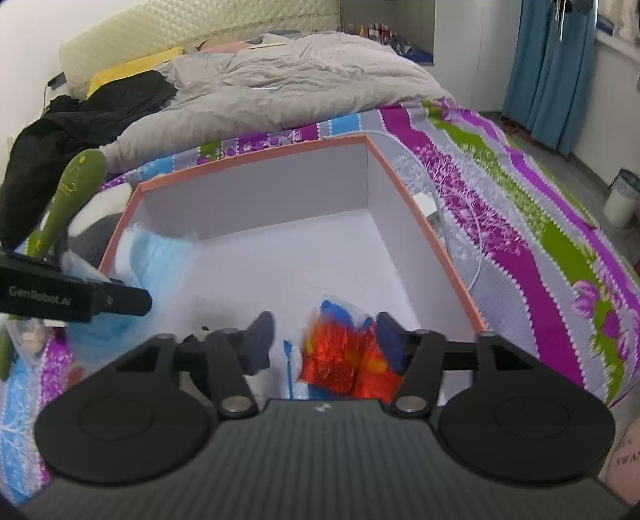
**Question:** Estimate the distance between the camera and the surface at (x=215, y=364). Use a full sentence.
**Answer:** From the lens, the surface at (x=215, y=364) is about 7.1 centimetres away.

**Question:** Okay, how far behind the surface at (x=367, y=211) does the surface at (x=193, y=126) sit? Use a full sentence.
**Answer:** The depth offset of the surface at (x=193, y=126) relative to the surface at (x=367, y=211) is 11.3 centimetres.

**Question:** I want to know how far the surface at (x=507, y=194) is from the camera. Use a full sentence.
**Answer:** The distance between the lens and the surface at (x=507, y=194) is 41.7 centimetres.

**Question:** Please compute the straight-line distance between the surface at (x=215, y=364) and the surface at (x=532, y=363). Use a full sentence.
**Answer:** The distance of the surface at (x=215, y=364) from the surface at (x=532, y=363) is about 8.6 centimetres.

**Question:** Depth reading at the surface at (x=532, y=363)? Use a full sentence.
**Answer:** In this image, the depth of the surface at (x=532, y=363) is roughly 6.1 centimetres.

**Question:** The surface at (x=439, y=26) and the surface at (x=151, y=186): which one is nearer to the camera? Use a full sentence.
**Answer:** Between the surface at (x=151, y=186) and the surface at (x=439, y=26), the nearer to the camera turns out to be the surface at (x=151, y=186).

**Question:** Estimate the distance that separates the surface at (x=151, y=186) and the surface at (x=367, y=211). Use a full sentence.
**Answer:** The 3D distance between the surface at (x=151, y=186) and the surface at (x=367, y=211) comes to 29.5 centimetres.

